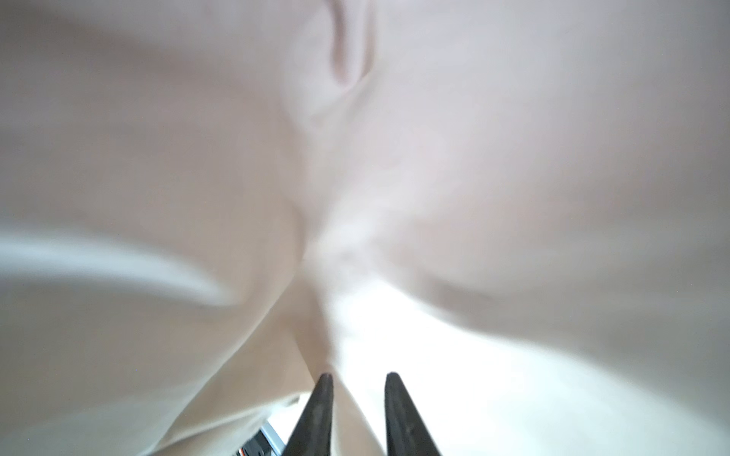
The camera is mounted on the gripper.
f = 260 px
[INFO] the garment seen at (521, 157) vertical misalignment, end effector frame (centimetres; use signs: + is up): 7.1
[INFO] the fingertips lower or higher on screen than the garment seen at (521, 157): lower
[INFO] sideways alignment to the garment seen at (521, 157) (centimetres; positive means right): 6.2
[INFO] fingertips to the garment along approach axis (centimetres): 3.5
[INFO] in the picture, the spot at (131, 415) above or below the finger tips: below
